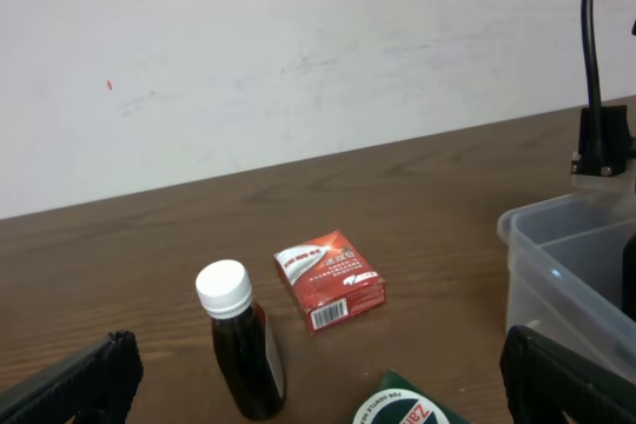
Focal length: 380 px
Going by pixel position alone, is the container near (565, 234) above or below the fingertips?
Above.
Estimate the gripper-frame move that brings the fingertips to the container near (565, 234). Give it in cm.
Right: 18.1 cm, down: 6.0 cm, forward: 16.5 cm.
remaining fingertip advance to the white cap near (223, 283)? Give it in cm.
10.9 cm.
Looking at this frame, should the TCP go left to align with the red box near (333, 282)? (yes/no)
No.
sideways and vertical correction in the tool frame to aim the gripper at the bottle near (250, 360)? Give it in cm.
Left: 3.7 cm, down: 11.2 cm.
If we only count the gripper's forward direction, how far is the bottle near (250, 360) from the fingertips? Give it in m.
0.099 m.
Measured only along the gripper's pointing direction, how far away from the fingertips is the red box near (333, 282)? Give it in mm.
189 mm.
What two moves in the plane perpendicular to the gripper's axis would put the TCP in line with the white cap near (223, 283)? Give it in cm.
Left: 5.0 cm, down: 6.1 cm.
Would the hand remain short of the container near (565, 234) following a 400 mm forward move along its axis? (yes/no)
No.
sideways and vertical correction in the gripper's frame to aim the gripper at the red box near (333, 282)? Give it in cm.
Right: 1.9 cm, down: 11.9 cm.
